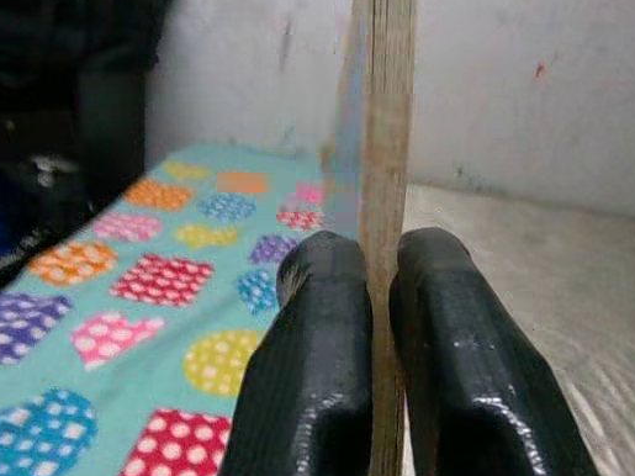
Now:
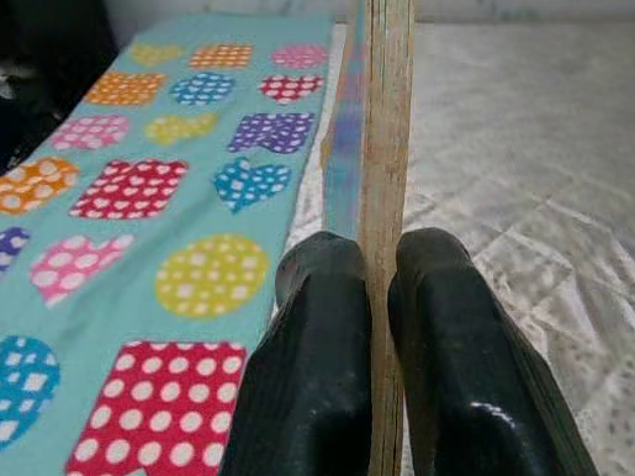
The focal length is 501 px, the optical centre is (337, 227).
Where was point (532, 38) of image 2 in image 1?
[501, 211]
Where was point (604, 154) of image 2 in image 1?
[560, 312]
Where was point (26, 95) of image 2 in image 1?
[63, 186]
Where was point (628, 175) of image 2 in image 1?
[579, 332]
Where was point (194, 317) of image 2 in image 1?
[217, 395]
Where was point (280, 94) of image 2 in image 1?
[293, 223]
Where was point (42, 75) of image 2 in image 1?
[81, 174]
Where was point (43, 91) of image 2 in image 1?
[81, 186]
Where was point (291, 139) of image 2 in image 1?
hidden
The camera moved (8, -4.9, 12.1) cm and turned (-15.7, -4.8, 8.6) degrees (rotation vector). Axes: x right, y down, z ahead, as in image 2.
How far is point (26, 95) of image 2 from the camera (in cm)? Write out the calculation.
Same point in image 1: (63, 186)
Lens distortion: small
With the camera's turn undone = (63, 186) rotated by (15.7, 4.8, -8.6) degrees = (90, 86)
Parallax in x = 90 - 26 = 64 px
Pixels from centre = 90 - 337 = -247 px
Depth = (focal length · move right - pixels from centre · move ahead) / parallax = (501 · 8 - (-247) · 12.1) / 64 = (4008 - (-2988.7)) / 64 = 6996.7 / 64 = 109.3 cm
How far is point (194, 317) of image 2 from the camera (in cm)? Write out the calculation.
Same point in image 1: (217, 395)
Lens distortion: small
With the camera's turn undone = (217, 395) rotated by (15.7, 4.8, -8.6) degrees = (281, 263)
Parallax in x = 281 - 194 = 87 px
Pixels from centre = 281 - 337 = -56 px
Depth = (focal length · move right - pixels from centre · move ahead) / parallax = (501 · 8 - (-56) · 12.1) / 87 = (4008 - (-677.6)) / 87 = 4685.6 / 87 = 53.9 cm
